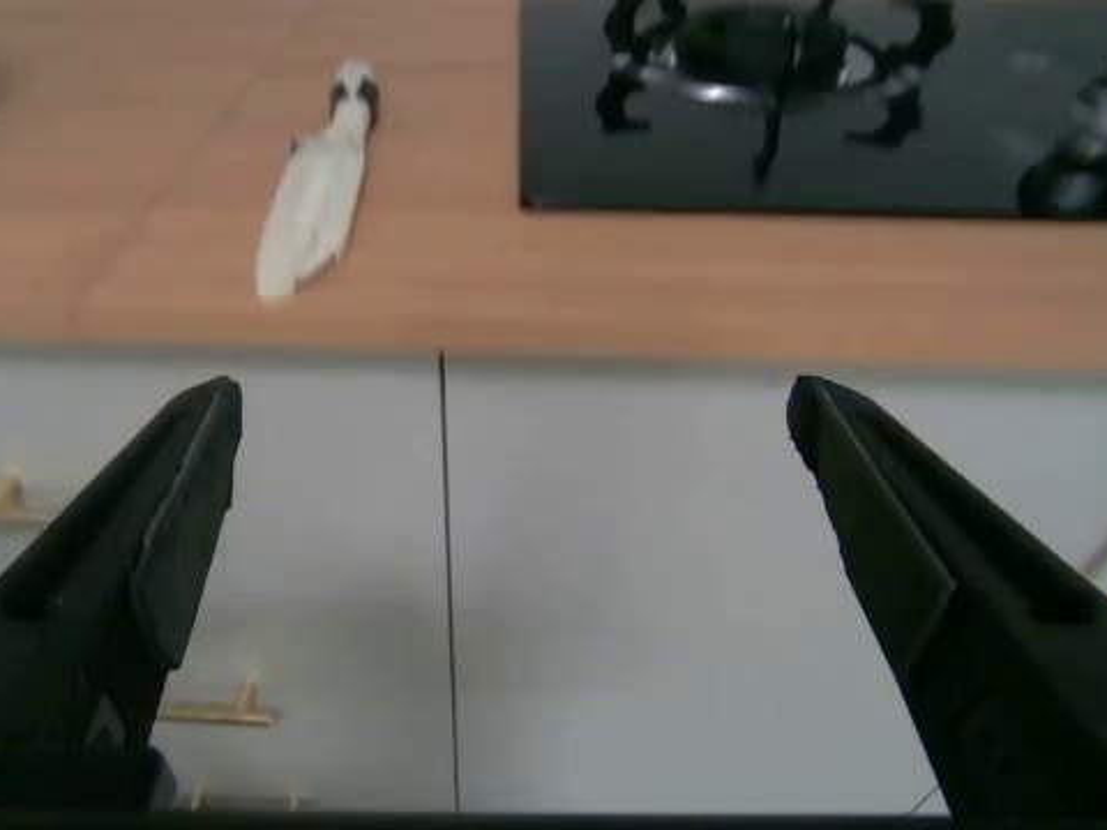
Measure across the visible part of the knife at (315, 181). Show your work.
Physical span ≈ 3.7 cm
Edges: (283, 170), (357, 196)
Span in pixels = √((357 - 283)² + (196 - 170)²) = 78 px
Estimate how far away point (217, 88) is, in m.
0.491
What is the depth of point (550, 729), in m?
0.588
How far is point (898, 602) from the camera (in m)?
0.098
